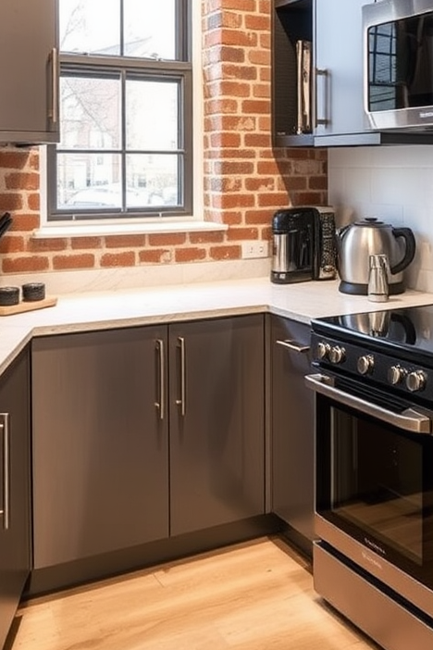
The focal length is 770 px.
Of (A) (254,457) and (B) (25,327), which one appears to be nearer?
(B) (25,327)

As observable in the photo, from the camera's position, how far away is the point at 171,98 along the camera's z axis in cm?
323

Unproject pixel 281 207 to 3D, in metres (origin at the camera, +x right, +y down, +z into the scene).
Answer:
(0.29, -0.52, 3.37)

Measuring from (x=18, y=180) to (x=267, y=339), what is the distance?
1.09 meters

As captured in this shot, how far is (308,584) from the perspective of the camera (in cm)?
268

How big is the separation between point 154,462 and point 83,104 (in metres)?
1.42

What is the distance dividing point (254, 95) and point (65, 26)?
83cm

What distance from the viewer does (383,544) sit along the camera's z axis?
7.38ft

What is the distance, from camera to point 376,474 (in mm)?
2271

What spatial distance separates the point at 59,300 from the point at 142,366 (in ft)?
1.60

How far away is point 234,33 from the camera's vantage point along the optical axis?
3.09 metres

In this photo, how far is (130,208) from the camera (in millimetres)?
3180

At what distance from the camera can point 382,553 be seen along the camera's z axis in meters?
2.24

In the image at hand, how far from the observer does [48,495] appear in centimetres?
250

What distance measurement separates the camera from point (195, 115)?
10.7ft

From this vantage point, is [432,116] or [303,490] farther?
[303,490]

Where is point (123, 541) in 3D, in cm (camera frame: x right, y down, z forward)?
(-30, 69, 264)

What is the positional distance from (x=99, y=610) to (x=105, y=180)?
5.15 feet

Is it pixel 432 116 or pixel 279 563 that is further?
pixel 279 563

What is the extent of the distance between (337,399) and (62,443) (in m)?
0.86

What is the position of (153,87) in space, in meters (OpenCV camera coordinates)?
(-0.27, -1.01, 3.17)
